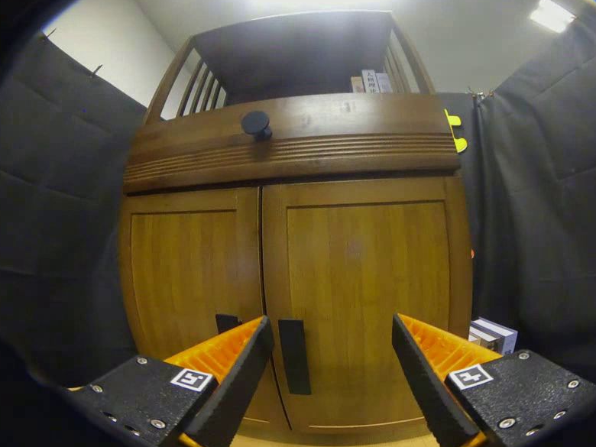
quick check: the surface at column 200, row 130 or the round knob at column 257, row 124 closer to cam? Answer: The round knob at column 257, row 124
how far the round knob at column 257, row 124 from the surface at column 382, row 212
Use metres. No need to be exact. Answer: 0.21 metres
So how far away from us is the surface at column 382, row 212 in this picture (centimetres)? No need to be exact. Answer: 30 centimetres
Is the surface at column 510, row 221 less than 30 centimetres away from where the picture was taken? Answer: No
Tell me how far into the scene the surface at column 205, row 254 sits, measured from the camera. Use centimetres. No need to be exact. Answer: 32 centimetres
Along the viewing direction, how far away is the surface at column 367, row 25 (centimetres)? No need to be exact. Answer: 44 centimetres
